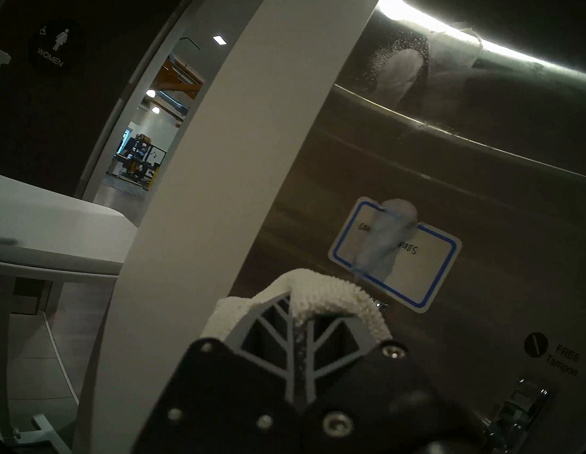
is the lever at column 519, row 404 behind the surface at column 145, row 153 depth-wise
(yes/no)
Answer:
no
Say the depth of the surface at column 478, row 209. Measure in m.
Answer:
0.171
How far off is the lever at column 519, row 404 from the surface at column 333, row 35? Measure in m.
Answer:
0.470
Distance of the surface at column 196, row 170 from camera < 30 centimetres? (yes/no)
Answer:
no
